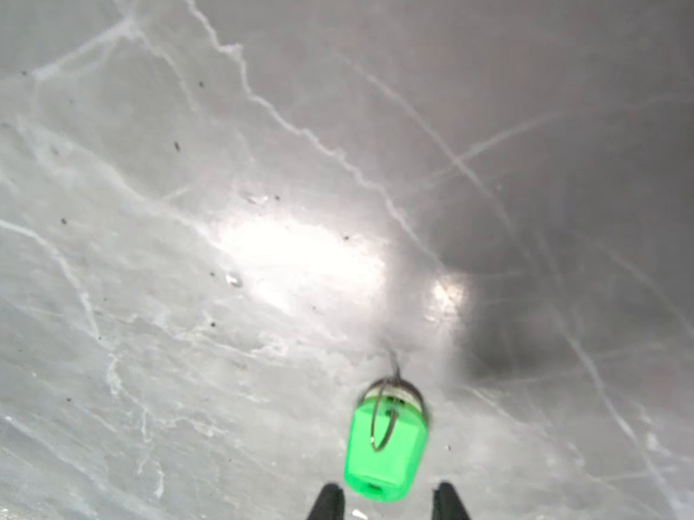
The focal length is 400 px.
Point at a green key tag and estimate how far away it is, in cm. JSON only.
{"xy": [391, 417], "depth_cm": 10.6}
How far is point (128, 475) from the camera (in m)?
0.169
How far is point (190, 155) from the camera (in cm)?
8.6
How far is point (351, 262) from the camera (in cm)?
9.2
